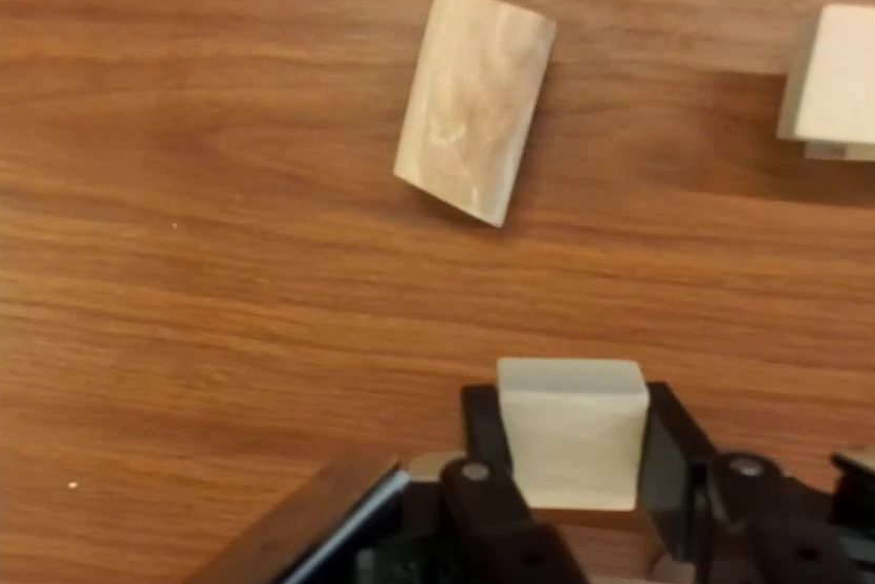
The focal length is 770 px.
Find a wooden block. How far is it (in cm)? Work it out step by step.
Pixel: (489, 38)
Opposite edges: (412, 90), (529, 122)
Size in the image = sqrt((529 - 412)^2 + (122 - 90)^2) = 121 px
Actual size: about 3.1 cm
Depth = focal length * actual size / size in the image = 770 * 3.1 / 121 = 19.7 cm
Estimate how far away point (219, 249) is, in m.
0.238
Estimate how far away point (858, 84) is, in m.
0.170
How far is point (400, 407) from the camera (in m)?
0.242
